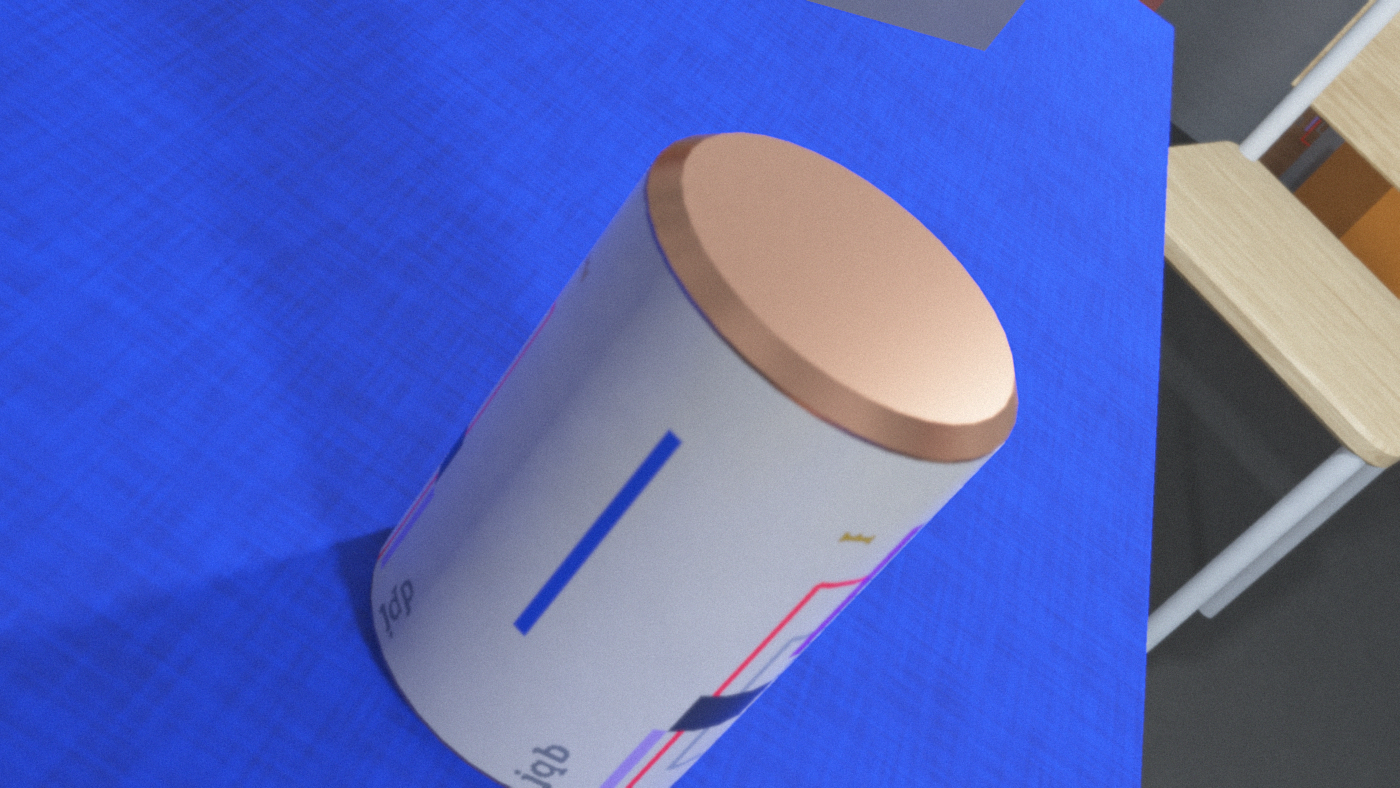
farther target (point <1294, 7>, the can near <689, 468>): point <1294, 7>
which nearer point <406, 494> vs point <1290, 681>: point <406, 494>
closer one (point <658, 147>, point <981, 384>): point <981, 384>
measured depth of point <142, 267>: 35.7 cm
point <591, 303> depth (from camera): 27.6 cm
